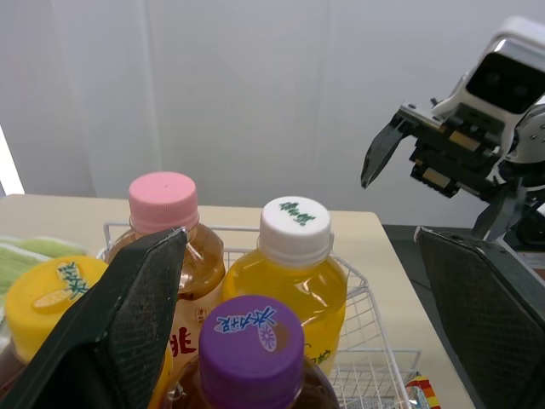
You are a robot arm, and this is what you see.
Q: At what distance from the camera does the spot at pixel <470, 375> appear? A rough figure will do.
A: 8 cm
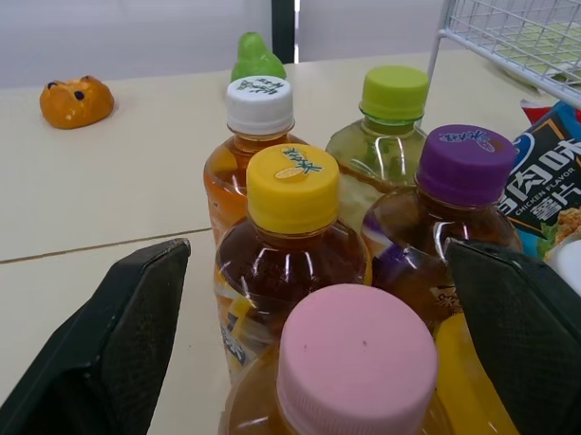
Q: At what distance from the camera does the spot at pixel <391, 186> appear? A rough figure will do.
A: 18 cm
